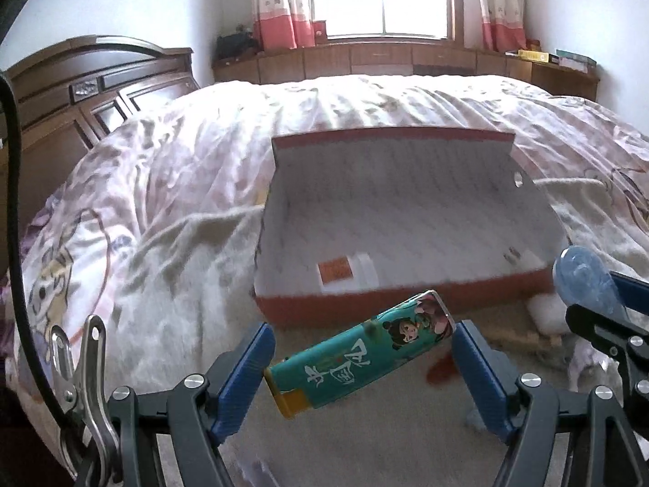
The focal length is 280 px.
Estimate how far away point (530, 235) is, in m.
0.277
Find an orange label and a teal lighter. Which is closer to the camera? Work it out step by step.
Orange label: pixel (337, 269), depth ≈ 20.9 cm
Teal lighter: pixel (347, 361), depth ≈ 10.1 cm
Compare the depths: 10.1 < 20.9
Closer: teal lighter
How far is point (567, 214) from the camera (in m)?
0.309
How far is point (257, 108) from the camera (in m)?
0.579
